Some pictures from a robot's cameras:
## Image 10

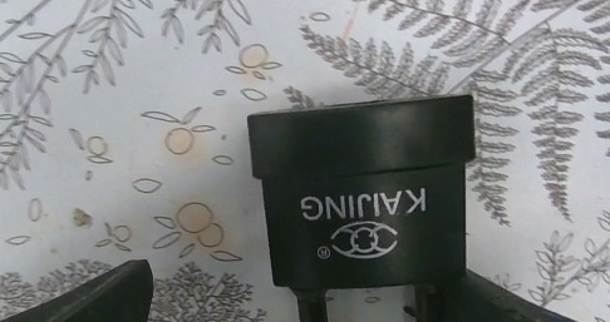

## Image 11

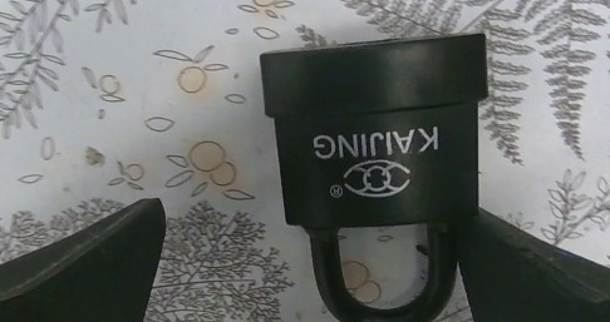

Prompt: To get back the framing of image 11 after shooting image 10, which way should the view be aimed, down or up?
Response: down

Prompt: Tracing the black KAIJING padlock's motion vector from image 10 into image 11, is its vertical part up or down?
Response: up

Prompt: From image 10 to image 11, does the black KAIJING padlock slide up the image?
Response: yes

